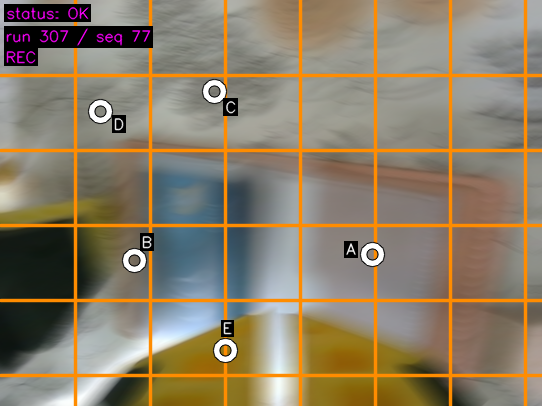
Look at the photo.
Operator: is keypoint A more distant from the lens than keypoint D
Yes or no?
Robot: No
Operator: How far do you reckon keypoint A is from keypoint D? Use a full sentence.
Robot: In the real scene, keypoint A and keypoint D are separated by 151 mm, point to point.
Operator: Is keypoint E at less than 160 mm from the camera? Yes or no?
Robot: Yes
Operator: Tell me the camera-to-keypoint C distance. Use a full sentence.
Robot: The estimated depth of keypoint C from the camera is 138 mm.
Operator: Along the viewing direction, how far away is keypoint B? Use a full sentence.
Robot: The depth of keypoint B is 175 mm.
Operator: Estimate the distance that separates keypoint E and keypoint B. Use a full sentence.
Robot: The estimated distance from keypoint B to keypoint E is 122 mm.
